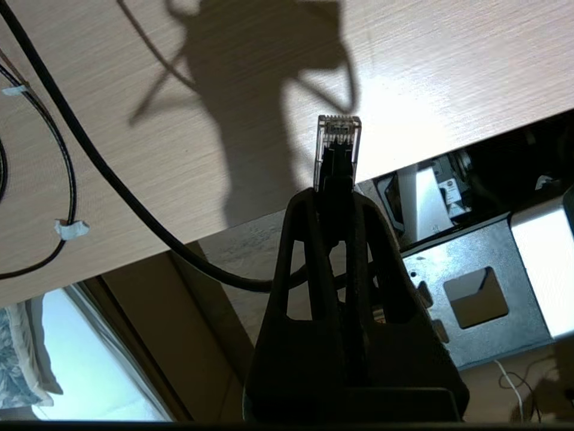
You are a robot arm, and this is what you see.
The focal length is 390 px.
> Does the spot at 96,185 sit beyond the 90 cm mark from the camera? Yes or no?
No.
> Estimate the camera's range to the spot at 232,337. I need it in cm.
140.3 cm.
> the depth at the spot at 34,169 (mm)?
417 mm.
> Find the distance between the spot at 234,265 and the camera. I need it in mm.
1332 mm.
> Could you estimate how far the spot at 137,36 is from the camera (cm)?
36.2 cm.
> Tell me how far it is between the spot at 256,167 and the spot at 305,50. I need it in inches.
4.7 in.
